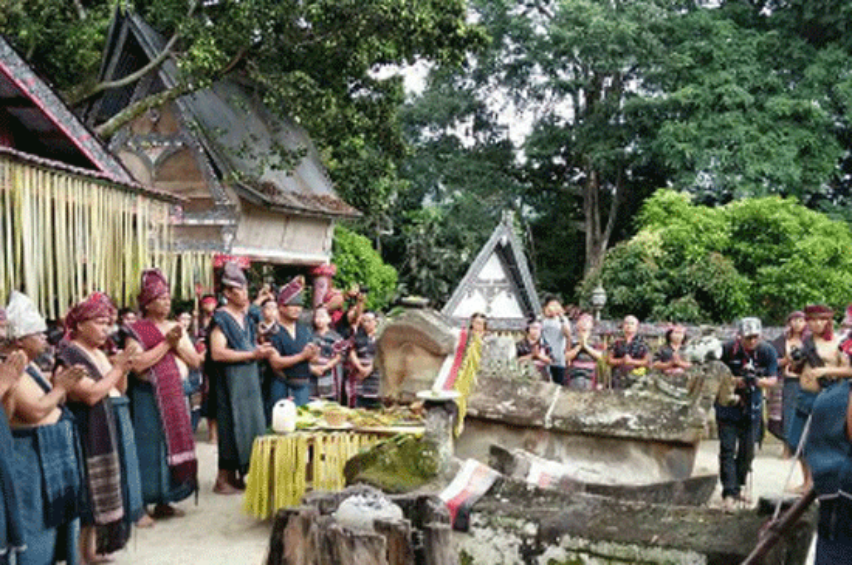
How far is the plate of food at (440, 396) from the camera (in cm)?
616.8
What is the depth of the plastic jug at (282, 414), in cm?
692.6
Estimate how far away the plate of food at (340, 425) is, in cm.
704.1
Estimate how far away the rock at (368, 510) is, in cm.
333.0
